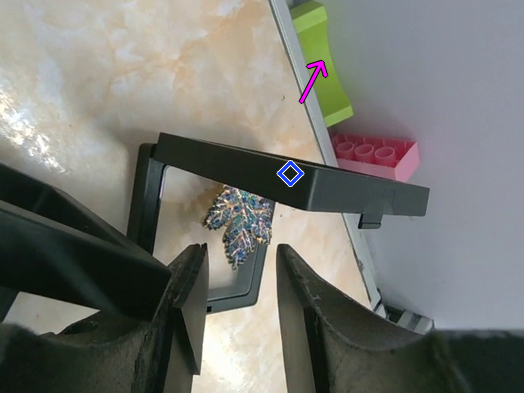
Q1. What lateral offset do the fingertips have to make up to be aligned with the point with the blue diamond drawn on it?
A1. right 13mm

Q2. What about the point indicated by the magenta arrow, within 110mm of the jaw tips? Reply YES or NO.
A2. NO

